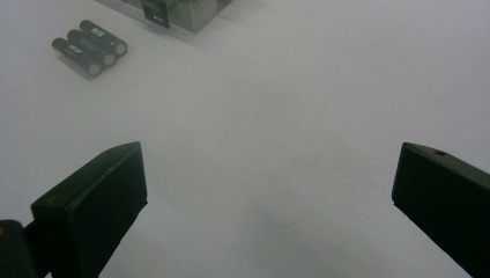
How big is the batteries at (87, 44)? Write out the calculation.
Actual size ≈ 4.9 cm
Endpoints: (70, 31), (114, 64)
Size in pixels = √((114 − 70)² + (64 − 31)²) = 55 px
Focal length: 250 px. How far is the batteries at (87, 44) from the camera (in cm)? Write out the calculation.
Distance = focal length × actual size ÷ size in pixels = 250 × 4.9 ÷ 55 = 22.3 cm
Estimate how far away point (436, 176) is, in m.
0.07
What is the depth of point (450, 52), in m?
0.22
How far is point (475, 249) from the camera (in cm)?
6.6
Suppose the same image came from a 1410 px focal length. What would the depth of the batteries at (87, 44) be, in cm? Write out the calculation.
Distance = focal length × actual size ÷ size in pixels = 1410 × 4.9 ÷ 55 = 125.6 cm
